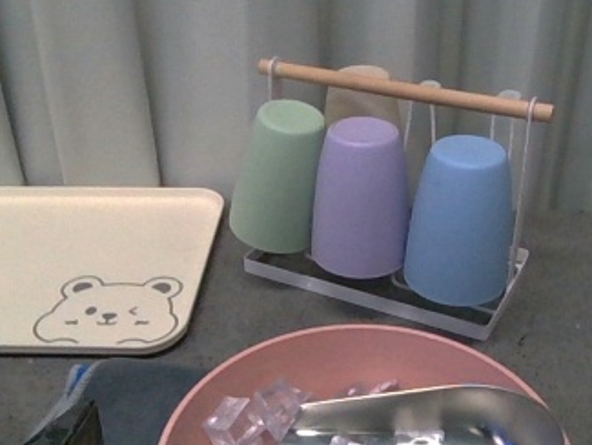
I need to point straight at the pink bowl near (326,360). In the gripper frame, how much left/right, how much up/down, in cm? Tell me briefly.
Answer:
Shift 0.8 cm left and 20.0 cm down.
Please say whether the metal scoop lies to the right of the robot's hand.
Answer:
yes
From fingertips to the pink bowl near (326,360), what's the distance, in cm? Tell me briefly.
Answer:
Looks like 33.3 cm.
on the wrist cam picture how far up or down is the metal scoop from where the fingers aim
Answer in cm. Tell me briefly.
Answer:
It's 18.4 cm down.
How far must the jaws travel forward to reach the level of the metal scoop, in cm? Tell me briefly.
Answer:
Around 19.3 cm to go.
